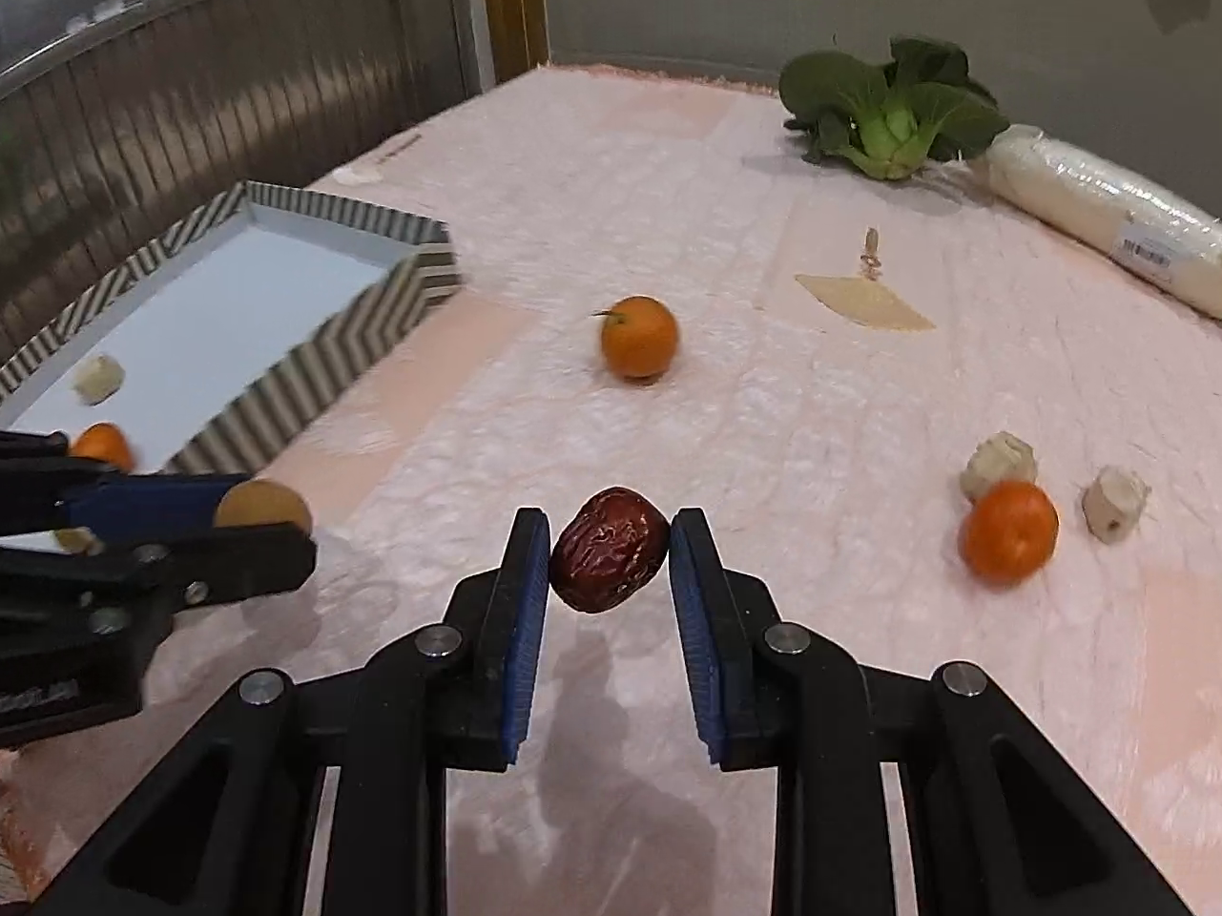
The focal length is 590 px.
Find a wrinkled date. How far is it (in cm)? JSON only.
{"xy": [611, 547], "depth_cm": 11.5}
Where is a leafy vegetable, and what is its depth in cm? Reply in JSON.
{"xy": [914, 108], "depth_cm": 34.3}
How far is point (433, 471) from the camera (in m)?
0.214
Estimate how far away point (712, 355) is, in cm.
25.4
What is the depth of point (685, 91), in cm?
54.1
